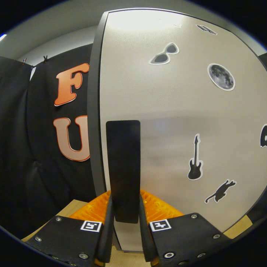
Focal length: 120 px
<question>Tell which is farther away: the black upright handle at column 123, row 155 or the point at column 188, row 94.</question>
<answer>point at column 188, row 94</answer>
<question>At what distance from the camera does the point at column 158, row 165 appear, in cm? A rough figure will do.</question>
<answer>15</answer>
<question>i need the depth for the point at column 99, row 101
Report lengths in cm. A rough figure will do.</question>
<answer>16</answer>
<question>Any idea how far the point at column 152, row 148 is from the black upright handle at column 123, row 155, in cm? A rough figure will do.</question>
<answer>6</answer>
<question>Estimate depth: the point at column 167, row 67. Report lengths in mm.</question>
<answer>133</answer>
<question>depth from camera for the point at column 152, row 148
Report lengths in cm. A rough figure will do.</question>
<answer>15</answer>
